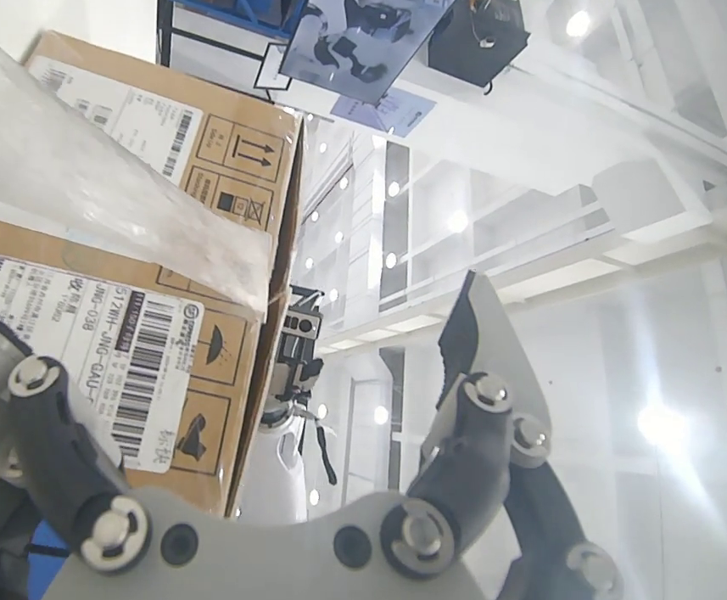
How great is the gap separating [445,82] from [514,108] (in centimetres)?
67.2

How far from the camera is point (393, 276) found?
20.263ft

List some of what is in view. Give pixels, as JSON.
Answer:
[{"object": "tape strip", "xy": [5, 142]}]

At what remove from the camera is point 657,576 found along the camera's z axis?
3.851 m

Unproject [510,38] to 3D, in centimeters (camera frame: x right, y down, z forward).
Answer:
(118.2, -207.5, 330.0)

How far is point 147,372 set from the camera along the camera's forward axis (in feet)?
0.546

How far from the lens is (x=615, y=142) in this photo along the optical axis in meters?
4.051

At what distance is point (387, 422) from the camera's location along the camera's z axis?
19.044 feet

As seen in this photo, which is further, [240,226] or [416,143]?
[416,143]

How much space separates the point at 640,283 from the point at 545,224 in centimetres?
105.3

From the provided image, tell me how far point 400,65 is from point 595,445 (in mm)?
4159

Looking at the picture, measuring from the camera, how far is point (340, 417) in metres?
6.132

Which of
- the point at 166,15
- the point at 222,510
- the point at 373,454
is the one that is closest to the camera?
the point at 222,510

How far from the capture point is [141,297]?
0.172 meters

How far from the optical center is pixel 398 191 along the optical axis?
19.613 feet

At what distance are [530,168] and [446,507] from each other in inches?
190.00

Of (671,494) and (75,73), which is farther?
(671,494)

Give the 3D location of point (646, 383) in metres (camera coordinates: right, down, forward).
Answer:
(2.681, 0.780, 4.508)
